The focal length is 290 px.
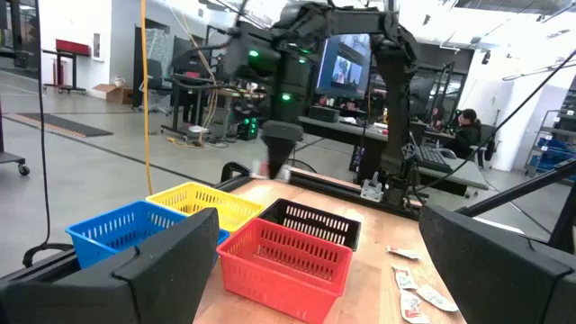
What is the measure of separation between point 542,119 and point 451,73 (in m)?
1.58

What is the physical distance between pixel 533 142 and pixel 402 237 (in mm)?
5129

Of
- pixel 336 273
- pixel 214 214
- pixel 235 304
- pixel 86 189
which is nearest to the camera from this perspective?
pixel 214 214

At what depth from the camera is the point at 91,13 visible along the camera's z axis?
15.219 feet

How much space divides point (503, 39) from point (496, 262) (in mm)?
5294

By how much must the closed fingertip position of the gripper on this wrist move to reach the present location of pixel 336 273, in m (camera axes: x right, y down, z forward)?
(0.053, 0.131, 0.293)

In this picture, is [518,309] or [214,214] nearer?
[518,309]

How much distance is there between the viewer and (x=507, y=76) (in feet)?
13.80

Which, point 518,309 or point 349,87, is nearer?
point 518,309

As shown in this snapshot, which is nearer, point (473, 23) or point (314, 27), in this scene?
point (314, 27)

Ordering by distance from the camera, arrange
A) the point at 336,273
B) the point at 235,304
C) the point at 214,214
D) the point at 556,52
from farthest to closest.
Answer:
the point at 556,52
the point at 336,273
the point at 235,304
the point at 214,214

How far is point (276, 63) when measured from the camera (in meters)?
0.42

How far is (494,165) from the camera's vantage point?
4.60 m

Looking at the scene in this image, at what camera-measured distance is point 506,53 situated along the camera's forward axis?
13.534 ft

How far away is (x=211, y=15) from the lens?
454.1cm

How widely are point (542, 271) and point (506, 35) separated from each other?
5.32 m

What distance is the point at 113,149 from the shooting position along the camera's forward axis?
305.7cm

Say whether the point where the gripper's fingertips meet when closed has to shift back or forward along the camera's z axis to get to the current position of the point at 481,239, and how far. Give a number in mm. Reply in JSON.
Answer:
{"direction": "back", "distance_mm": 34}

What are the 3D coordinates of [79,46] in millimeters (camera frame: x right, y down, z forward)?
(-3468, -1951, 4747)

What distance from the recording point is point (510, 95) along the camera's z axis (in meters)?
4.26

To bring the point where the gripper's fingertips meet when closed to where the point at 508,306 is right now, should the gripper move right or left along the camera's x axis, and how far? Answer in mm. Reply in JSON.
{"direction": "right", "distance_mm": 41}

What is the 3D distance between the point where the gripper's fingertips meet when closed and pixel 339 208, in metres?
0.61

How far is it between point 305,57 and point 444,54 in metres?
4.66

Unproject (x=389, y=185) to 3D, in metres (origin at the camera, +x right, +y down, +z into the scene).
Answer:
(0.255, 0.054, 0.750)

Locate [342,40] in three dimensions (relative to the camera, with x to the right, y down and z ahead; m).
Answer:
(0.223, -0.534, 1.242)

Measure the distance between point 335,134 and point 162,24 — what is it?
442.3 cm

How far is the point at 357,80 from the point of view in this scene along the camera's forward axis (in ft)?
4.97
